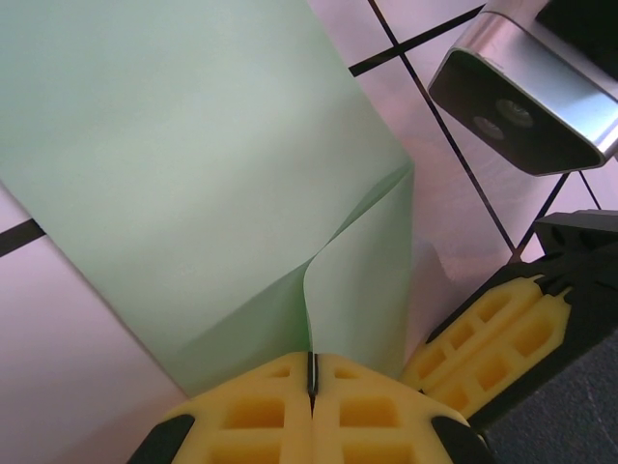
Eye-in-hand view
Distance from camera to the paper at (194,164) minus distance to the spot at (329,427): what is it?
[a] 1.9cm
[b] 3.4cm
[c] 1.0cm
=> b
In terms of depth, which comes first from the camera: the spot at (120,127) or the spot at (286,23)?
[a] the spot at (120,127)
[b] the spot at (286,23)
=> a
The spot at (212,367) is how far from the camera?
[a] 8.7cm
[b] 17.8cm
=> a
